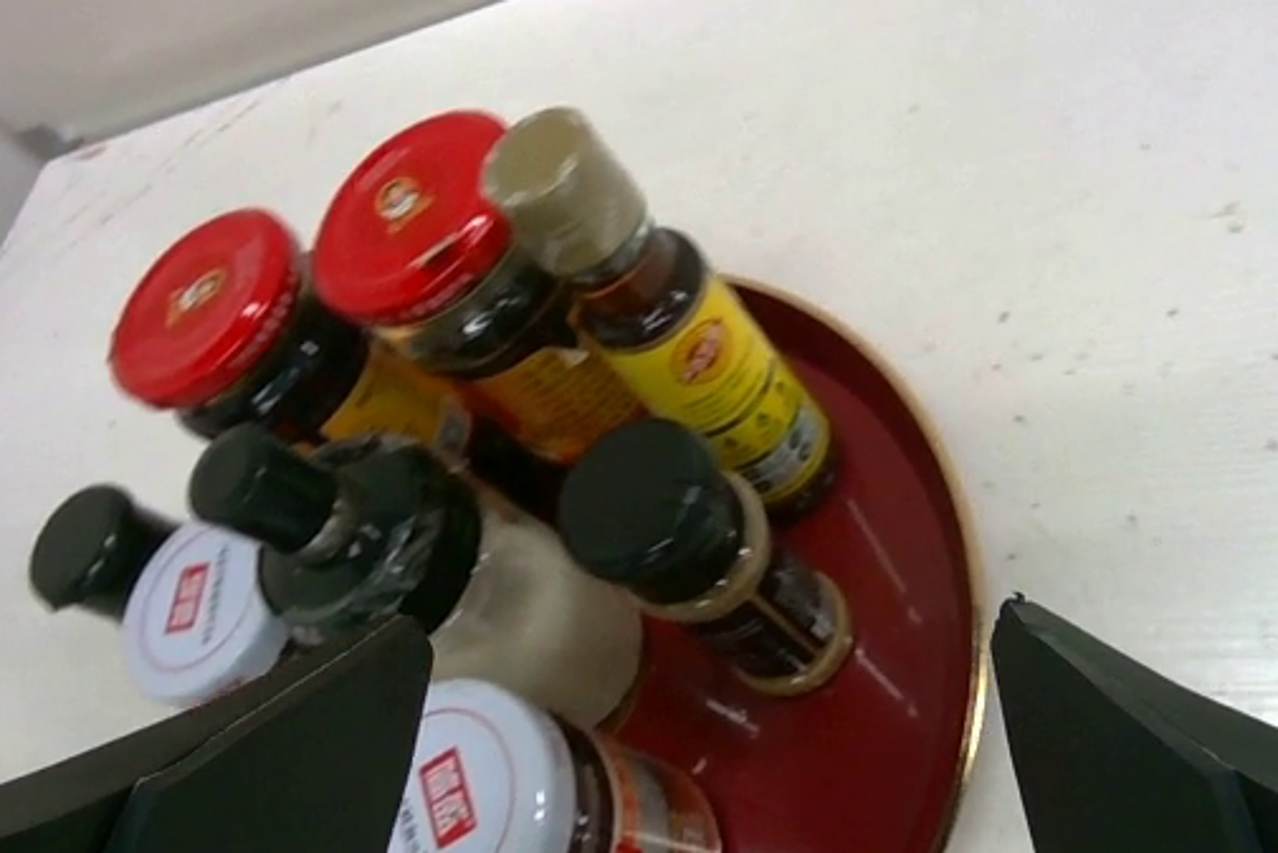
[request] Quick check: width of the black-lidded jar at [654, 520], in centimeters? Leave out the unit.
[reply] 3.5
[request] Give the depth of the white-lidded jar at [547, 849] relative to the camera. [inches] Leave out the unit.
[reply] 8.3
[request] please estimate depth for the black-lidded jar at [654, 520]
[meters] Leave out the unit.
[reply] 0.220
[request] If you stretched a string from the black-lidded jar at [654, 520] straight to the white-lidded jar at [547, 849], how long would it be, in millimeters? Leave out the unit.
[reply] 74
